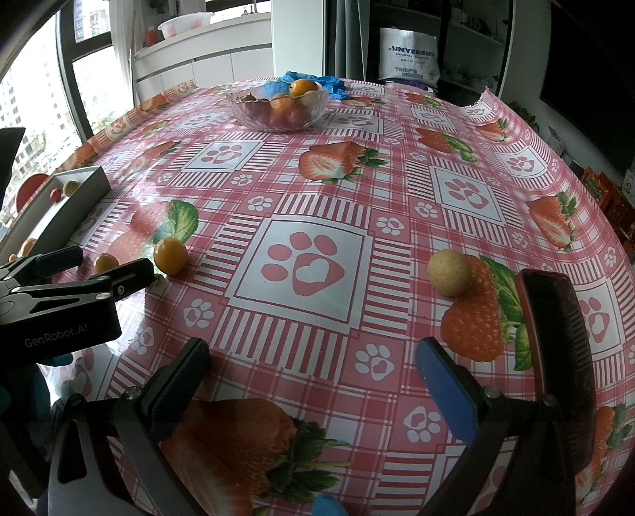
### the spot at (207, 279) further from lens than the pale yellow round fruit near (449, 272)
yes

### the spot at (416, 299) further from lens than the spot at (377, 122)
no

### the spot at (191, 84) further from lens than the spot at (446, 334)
yes

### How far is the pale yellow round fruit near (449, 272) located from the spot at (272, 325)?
9.8 centimetres

